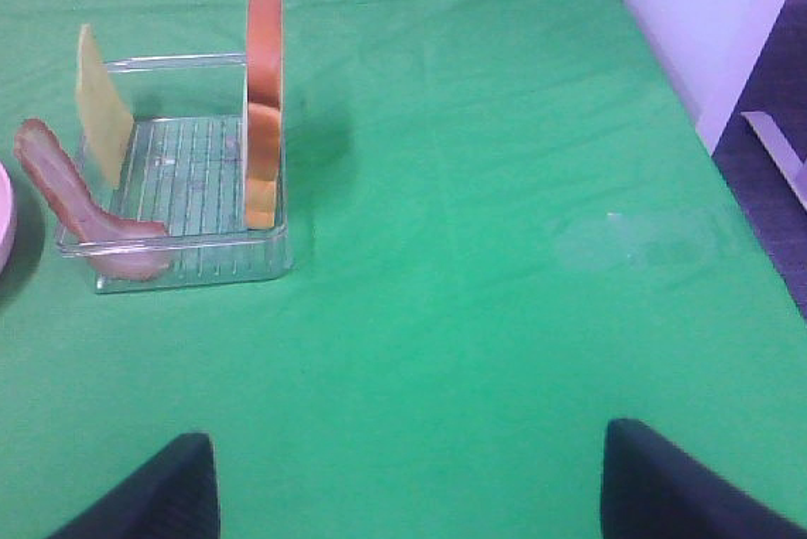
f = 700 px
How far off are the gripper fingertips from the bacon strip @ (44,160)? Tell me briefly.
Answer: Right now, the bacon strip @ (44,160) is 36.3 cm from the gripper tips.
